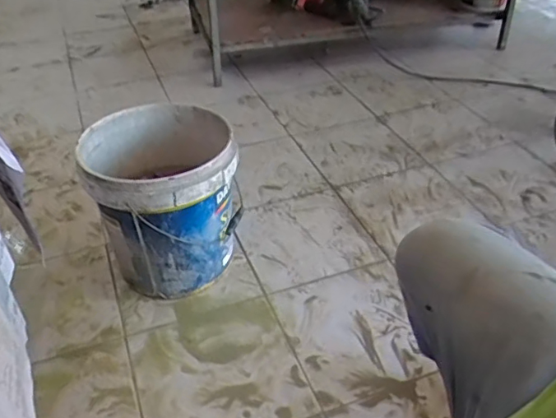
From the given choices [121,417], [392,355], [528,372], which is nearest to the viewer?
[528,372]

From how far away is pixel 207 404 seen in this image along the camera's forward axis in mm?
985

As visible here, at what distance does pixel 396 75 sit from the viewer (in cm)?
230.5

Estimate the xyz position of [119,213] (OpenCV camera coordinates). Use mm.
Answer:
(-302, 9, 1047)

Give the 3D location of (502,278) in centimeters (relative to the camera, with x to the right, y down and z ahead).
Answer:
(24.1, 7.5, 58.9)

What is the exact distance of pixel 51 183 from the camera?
1.643 meters

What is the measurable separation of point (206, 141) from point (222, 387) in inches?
21.08

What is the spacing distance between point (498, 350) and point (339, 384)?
503 mm

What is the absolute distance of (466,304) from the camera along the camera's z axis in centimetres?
59.9

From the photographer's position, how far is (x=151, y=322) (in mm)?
1146

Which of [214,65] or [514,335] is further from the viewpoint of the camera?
[214,65]

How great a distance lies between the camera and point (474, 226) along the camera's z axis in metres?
0.664

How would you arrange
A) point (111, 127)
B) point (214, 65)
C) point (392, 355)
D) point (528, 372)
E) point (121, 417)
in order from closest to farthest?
point (528, 372) < point (121, 417) < point (392, 355) < point (111, 127) < point (214, 65)

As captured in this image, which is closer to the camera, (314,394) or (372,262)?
(314,394)

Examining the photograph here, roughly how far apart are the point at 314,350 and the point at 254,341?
0.121 metres

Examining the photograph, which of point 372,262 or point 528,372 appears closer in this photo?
point 528,372

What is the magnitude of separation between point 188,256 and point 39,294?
378mm

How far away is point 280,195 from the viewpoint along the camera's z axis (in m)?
1.527

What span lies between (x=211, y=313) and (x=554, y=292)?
2.431 feet

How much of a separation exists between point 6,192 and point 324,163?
2.934ft

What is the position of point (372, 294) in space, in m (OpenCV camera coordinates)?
(0.208, 0.188, 1.200)

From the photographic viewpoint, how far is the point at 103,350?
1.096 meters

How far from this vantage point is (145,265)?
1.136 meters
